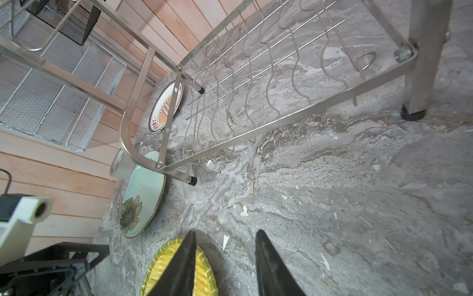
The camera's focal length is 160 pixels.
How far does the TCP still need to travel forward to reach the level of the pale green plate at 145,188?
That'd be 27.9 centimeters.
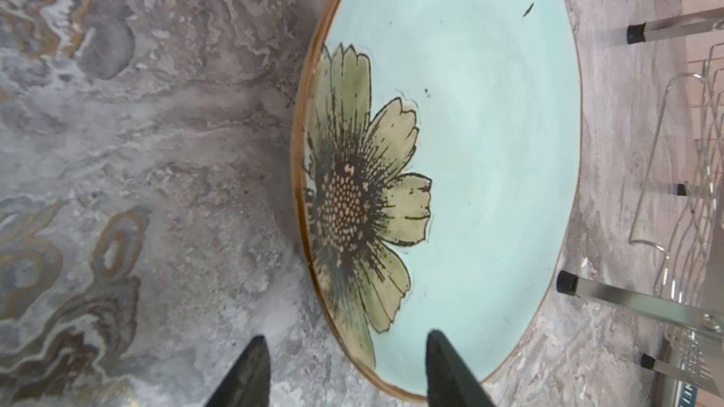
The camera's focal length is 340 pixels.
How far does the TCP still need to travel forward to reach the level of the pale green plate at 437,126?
That'd be 8.2 centimeters.
